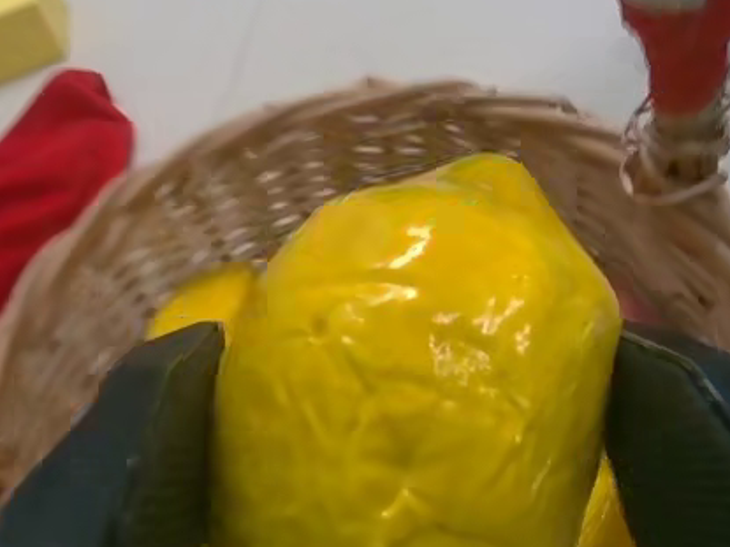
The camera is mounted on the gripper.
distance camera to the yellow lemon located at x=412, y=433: 0.075 metres
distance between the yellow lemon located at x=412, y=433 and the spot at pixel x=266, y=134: 0.173 metres
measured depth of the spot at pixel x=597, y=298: 0.087 metres
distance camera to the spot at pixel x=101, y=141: 0.390 metres
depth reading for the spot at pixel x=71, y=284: 0.211 metres
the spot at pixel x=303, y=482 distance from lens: 0.076 metres
